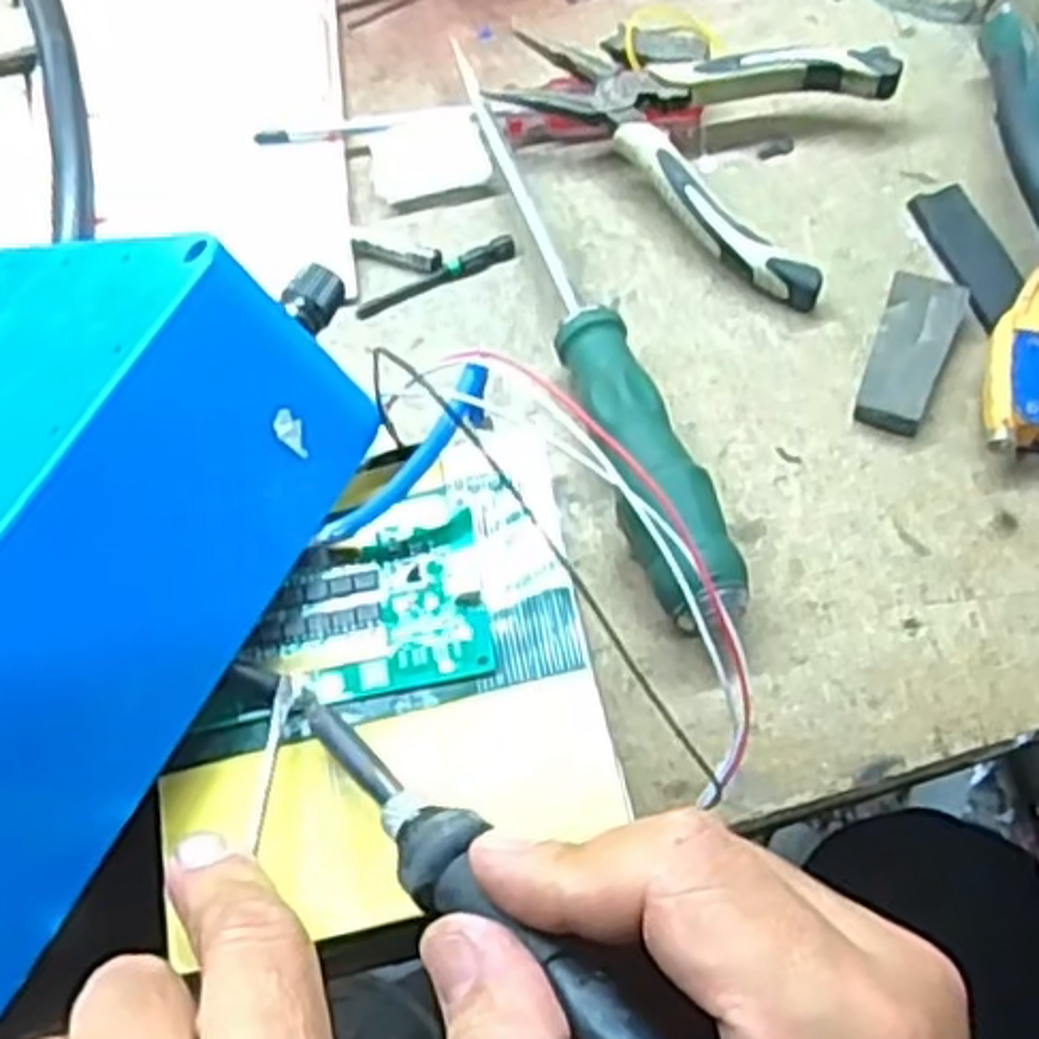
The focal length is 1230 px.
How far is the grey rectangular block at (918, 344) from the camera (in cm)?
43.2
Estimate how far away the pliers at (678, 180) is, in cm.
46.5
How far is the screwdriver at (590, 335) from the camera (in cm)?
42.7
